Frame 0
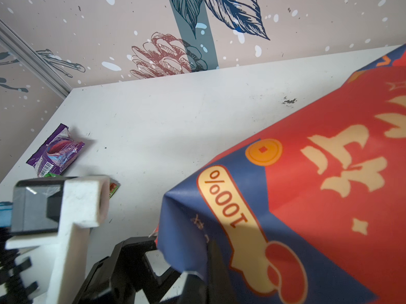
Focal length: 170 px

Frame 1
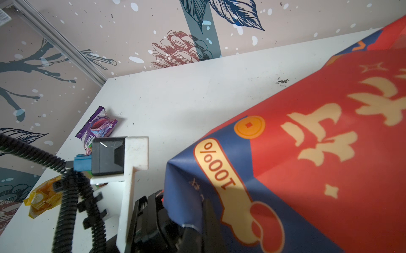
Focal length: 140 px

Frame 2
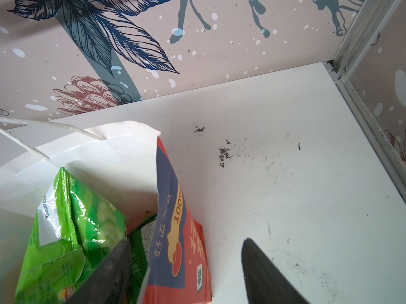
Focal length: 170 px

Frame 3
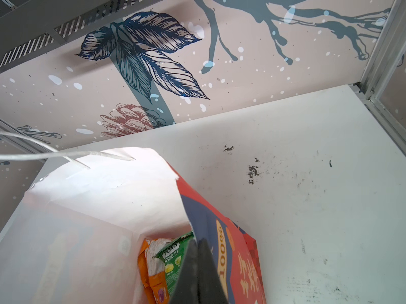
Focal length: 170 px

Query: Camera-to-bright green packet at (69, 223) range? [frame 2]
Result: 7.0 in.
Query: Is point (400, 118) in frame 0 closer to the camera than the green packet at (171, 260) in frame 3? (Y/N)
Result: Y.
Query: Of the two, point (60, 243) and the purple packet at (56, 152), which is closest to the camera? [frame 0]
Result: Point (60, 243).
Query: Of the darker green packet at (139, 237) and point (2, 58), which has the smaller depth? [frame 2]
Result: The darker green packet at (139, 237).
